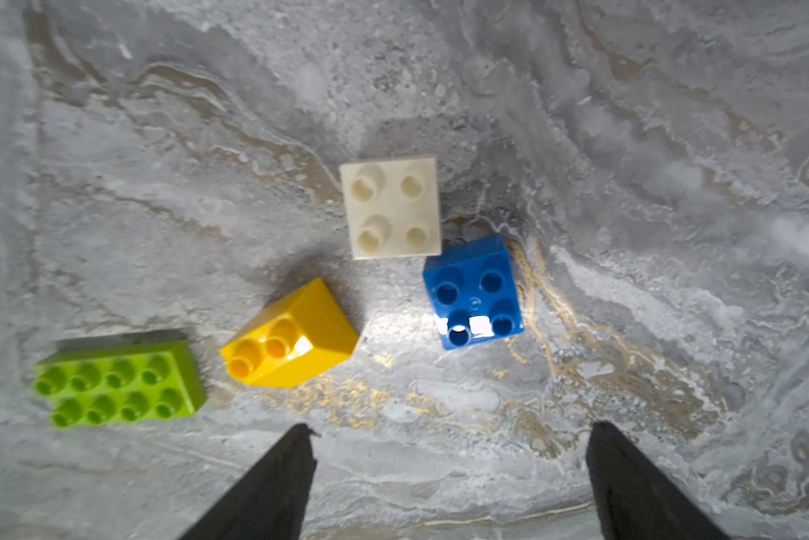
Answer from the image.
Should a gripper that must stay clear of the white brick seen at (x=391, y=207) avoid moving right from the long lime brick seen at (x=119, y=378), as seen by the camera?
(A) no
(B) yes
(B)

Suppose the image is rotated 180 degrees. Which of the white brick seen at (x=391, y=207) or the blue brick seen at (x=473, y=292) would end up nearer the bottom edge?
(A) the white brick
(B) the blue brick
(A)

